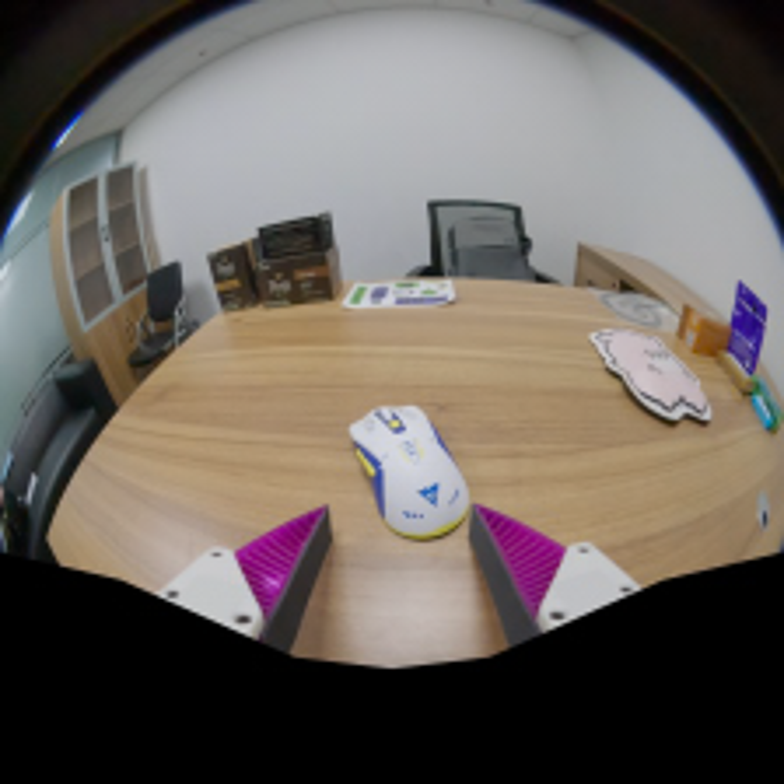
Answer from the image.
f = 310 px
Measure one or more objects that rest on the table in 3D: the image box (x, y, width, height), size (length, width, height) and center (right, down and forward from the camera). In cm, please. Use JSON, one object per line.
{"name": "white computer mouse", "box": [350, 406, 119, 133], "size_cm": [10.5, 5.9, 3.5], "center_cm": [1.1, 5.6, 21.7]}

